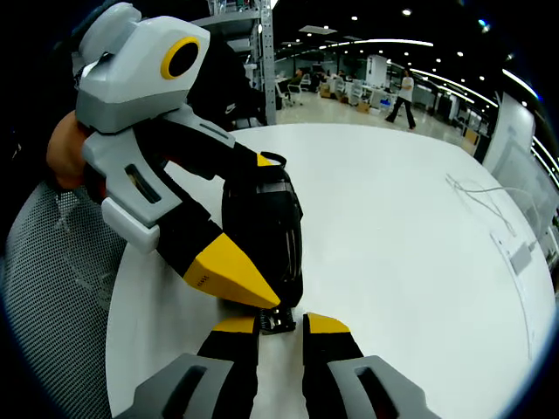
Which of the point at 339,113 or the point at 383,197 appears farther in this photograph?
the point at 339,113

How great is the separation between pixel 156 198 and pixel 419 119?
18.494 ft

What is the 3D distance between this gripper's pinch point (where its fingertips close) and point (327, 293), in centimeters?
3.6

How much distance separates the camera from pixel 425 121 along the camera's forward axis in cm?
324.0

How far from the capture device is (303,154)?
1.015 feet

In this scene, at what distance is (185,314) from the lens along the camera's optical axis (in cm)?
12.8

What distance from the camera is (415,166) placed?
0.286 m

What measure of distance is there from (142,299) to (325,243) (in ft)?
0.627

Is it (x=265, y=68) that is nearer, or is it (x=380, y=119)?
(x=265, y=68)

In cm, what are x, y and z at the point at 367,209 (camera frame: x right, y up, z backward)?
(10.1, 1.5, -20.4)

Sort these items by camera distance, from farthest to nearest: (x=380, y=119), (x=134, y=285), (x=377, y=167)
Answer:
(x=380, y=119), (x=377, y=167), (x=134, y=285)

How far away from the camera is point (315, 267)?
15.8 centimetres

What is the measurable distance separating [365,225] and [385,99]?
5.031 meters

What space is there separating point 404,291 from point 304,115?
3493mm

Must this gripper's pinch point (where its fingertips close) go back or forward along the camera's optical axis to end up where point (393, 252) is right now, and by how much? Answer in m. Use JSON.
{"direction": "forward", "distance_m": 0.033}

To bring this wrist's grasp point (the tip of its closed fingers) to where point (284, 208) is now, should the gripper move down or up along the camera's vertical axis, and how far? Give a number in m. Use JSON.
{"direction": "up", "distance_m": 0.069}

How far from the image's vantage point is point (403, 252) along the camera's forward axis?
6.18 inches

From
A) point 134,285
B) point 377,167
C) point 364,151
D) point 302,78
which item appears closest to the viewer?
point 134,285

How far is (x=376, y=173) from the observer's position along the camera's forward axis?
0.261 metres

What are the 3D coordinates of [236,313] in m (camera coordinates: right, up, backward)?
(-0.037, -0.073, -0.132)

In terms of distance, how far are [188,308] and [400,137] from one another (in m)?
0.576

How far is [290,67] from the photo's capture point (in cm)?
391.1

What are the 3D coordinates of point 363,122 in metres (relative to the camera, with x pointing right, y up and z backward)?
(1.490, 1.821, -2.800)

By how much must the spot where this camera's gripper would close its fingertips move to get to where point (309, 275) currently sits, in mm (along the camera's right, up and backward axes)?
(19, 16, -28)

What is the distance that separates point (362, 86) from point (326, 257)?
489.2cm

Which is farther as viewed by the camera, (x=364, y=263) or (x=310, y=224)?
(x=310, y=224)

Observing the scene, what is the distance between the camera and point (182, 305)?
133 mm
